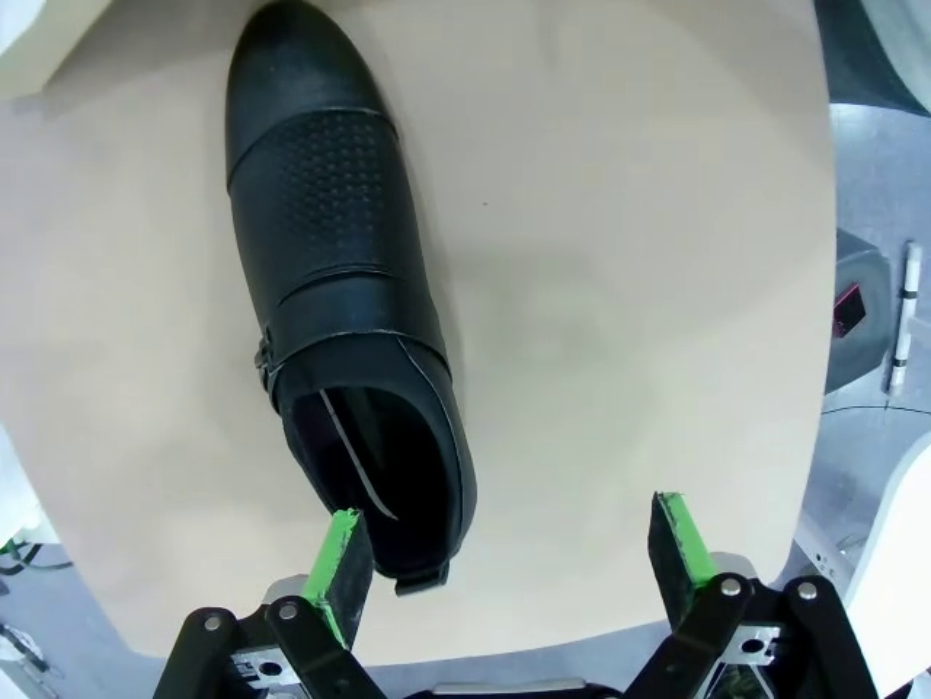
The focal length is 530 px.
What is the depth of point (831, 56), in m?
0.355
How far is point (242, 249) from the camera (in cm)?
21.9
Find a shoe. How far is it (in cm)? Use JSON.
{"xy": [351, 360], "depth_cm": 17.6}
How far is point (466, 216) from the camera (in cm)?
25.8
